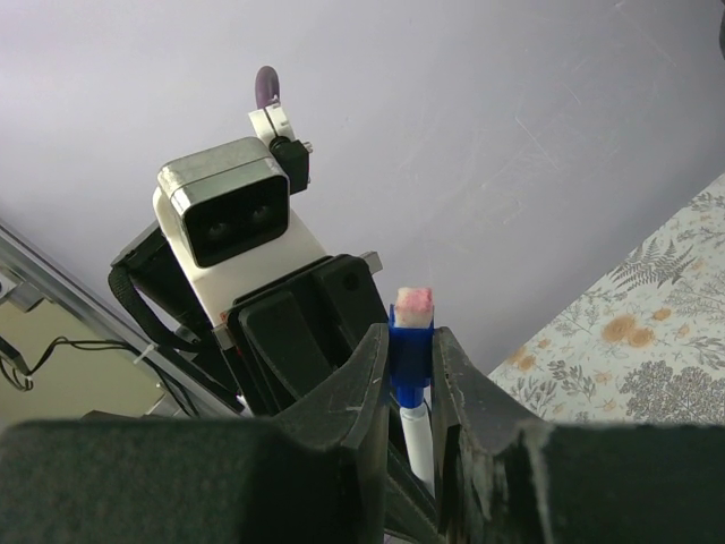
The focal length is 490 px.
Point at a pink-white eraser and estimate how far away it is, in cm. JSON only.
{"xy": [415, 297], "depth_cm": 13.5}
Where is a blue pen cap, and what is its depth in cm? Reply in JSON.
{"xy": [411, 340], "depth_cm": 13.3}
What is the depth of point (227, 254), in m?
0.200
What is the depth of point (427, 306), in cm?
13.4
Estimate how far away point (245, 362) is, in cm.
20.2
